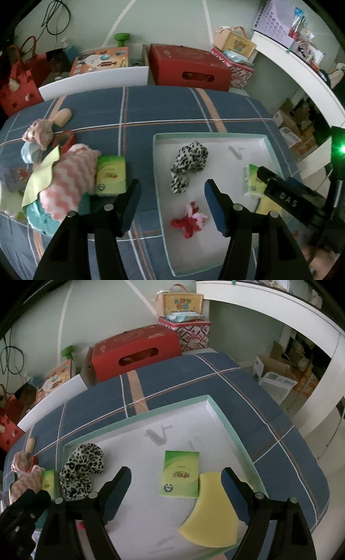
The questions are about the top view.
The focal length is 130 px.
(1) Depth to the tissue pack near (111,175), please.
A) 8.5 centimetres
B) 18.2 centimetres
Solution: B
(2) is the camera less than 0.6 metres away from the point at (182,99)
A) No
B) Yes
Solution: B
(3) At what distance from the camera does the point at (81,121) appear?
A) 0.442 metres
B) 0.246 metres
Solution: B
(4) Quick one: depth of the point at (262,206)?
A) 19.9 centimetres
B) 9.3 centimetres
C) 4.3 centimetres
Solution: A
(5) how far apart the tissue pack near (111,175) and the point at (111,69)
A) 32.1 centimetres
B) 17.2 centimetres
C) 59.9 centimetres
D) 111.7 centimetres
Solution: A
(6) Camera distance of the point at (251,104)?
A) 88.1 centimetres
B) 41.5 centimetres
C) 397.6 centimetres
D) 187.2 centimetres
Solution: B
